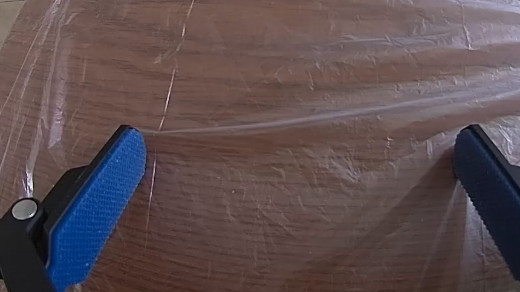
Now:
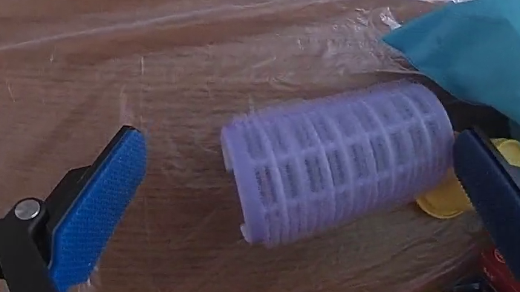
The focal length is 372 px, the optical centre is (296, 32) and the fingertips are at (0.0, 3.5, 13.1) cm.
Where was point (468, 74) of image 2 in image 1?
out of view
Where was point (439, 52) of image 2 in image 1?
out of view
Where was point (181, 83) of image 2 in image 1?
[516, 154]
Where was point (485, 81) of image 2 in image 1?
out of view
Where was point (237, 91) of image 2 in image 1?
out of view
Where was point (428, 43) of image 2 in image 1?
out of view
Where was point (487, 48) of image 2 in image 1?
out of view
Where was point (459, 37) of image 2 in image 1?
out of view
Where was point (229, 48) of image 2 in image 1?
out of view
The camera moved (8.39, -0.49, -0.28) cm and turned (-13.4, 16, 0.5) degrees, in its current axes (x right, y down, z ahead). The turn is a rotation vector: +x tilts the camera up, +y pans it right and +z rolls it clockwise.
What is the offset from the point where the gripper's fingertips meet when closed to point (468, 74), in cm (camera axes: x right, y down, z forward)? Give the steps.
Match in image 1: out of view, so can't triangulate
Estimated depth ≈ 11.9 cm
Right of the camera ≈ 6.0 cm
Down from the camera ≈ 1.5 cm
Offset = (right, down, depth) − fingertips = (6.0, 1.5, 11.9) − (0.0, 3.5, 13.1) = (6.0, -2.0, -1.2) cm
Is that point where the fingertips would close? no
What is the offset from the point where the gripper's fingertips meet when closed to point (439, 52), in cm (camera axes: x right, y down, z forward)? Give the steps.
Match in image 1: out of view, so can't triangulate
Estimated depth ≈ 12.5 cm
Right of the camera ≈ 5.1 cm
Down from the camera ≈ 0.7 cm
Offset = (right, down, depth) − fingertips = (5.1, 0.7, 12.5) − (0.0, 3.5, 13.1) = (5.1, -2.8, -0.6) cm
Is that point where the fingertips would close? no
